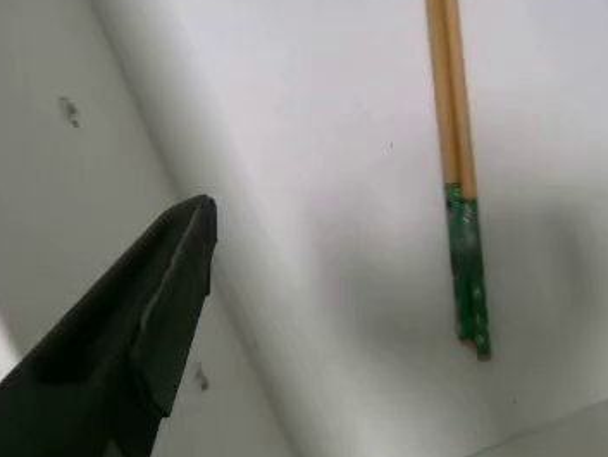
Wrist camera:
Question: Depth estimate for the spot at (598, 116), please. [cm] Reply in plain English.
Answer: That's 23.8 cm.

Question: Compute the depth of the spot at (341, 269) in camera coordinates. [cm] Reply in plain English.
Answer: About 25.7 cm.

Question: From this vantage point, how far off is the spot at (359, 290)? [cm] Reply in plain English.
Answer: The spot at (359, 290) sits about 25.7 cm away.

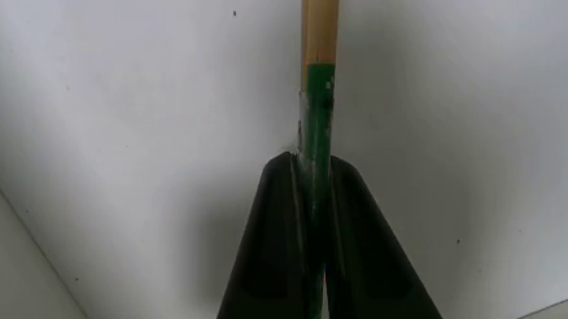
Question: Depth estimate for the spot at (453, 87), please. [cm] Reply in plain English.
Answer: That's 14.7 cm.

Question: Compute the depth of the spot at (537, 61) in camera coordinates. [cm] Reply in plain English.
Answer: About 14.7 cm.

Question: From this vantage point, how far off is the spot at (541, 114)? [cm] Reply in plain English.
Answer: The spot at (541, 114) sits about 15.2 cm away.

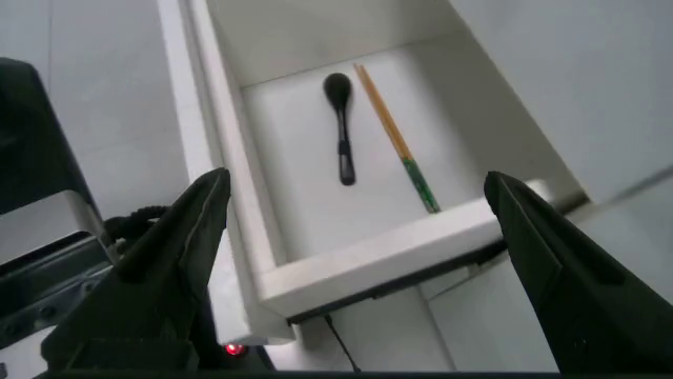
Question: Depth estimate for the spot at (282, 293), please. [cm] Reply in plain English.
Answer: That's 24.3 cm.

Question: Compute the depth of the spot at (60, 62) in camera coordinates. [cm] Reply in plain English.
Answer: About 103.4 cm.

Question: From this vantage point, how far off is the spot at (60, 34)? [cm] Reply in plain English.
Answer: The spot at (60, 34) sits about 108.3 cm away.

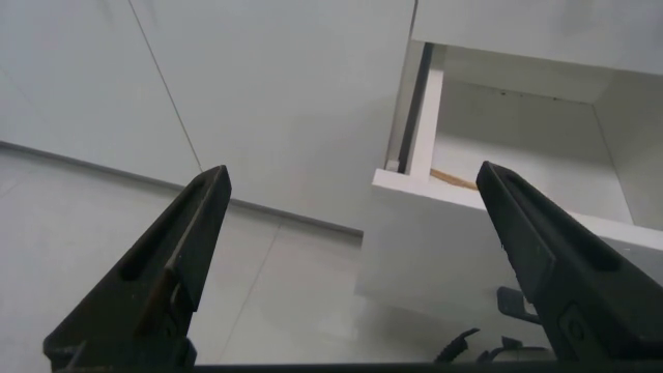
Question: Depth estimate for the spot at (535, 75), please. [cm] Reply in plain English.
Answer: That's 55.2 cm.

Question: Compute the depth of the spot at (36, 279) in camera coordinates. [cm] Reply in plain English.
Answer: About 69.7 cm.

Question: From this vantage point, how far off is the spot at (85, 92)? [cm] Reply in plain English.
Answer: The spot at (85, 92) sits about 58.4 cm away.

